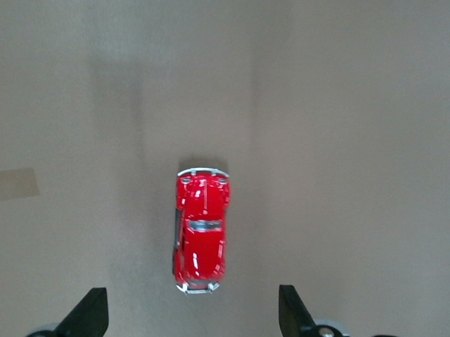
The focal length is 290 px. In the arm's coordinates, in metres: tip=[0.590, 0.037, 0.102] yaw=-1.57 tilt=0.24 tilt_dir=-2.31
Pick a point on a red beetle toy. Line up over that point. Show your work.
Red beetle toy: pixel (200, 232)
Going straight down, the gripper lands at: (184, 240)
Offset right in the picture ≈ 0.012 m
Offset up in the picture ≈ 0.007 m
Picture right, in the arm's axes = (cos(yaw), sin(yaw)) = (cos(-1.57), sin(-1.57)) = (0.001, -1.000)
Picture up, in the arm's axes = (-sin(yaw), cos(yaw)) = (1.000, 0.001)
Move = offset right × picture right + offset up × picture up = 0.012 × (0.001, -1.000) + 0.007 × (1.000, 0.001) = (0.007, -0.012) m
New position = tip + move = (0.590, 0.037) + (0.007, -0.012) = (0.597, 0.025) m
Distance to move = √(0.007² + (-0.012)²) = 0.014 m
Lined up before moving (within 0.02 m)? 0.014 < 0.02, so yes
